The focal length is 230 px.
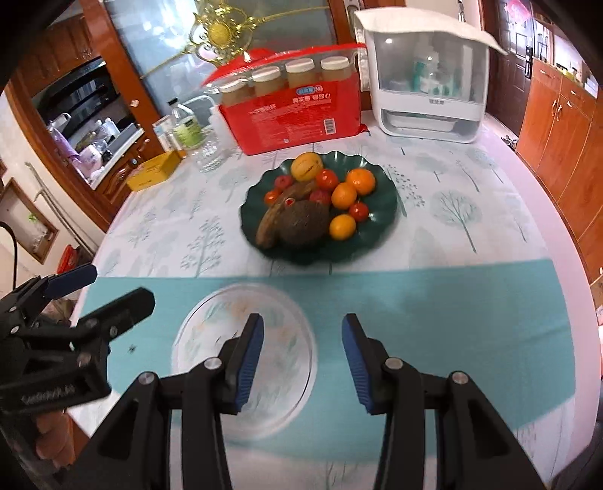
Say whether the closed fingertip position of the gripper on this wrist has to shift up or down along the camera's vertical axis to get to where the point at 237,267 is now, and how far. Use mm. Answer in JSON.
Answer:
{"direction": "up", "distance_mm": 25}

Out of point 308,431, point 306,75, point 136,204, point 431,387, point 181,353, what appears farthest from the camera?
point 136,204

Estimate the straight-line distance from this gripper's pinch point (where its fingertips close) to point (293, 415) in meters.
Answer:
0.156

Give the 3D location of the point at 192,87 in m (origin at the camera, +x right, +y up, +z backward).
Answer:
(-0.341, 0.532, -0.505)

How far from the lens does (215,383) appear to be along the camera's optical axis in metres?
0.070

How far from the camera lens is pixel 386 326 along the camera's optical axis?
0.242m

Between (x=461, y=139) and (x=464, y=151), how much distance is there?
0.043m

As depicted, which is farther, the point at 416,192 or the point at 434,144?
the point at 434,144

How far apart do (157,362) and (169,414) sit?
0.289m

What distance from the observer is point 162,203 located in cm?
49.6

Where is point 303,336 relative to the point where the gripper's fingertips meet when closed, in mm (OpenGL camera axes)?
(0, -53, -128)

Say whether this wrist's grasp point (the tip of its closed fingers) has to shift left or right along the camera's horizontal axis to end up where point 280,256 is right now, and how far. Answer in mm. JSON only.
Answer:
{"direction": "left", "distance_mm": 29}

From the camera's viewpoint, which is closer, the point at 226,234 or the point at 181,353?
the point at 181,353

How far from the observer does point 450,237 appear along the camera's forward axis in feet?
0.918

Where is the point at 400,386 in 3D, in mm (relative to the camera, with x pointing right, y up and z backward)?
(33, -43, -64)

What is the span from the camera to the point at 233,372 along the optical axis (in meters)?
0.075

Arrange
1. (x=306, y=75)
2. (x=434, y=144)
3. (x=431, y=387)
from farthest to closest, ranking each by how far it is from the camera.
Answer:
(x=434, y=144) → (x=306, y=75) → (x=431, y=387)

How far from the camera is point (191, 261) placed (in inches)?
14.23

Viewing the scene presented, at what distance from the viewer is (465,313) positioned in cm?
22.3

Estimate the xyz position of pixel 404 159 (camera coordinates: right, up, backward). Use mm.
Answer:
(197, 193, -385)

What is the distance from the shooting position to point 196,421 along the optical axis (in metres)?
0.049

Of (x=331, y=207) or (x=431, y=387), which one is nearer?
(x=431, y=387)

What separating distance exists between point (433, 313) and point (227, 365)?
0.242 meters

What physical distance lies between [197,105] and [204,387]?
68.6cm

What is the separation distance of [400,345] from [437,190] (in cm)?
26.2

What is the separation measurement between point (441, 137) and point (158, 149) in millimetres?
876

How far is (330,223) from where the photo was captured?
0.984ft
